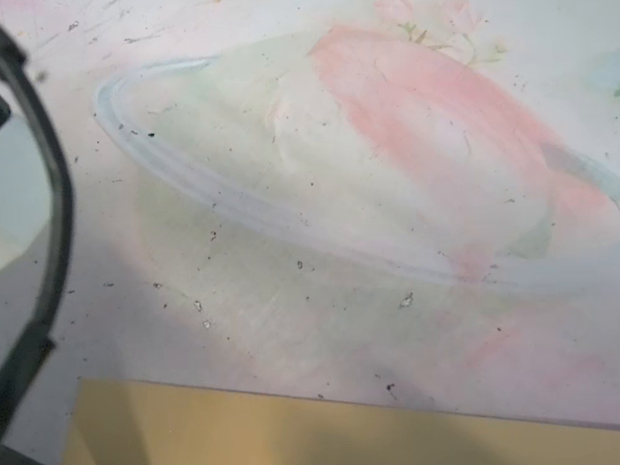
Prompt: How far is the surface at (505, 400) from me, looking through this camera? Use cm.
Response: roughly 17 cm

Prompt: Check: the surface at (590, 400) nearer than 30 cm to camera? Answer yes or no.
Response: yes

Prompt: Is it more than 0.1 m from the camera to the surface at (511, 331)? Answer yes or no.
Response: yes

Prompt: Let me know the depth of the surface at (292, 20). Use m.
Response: roughly 0.28 m

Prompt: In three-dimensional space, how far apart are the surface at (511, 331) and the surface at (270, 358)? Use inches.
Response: roughly 4 in

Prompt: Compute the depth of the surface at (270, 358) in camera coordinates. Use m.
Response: roughly 0.17 m

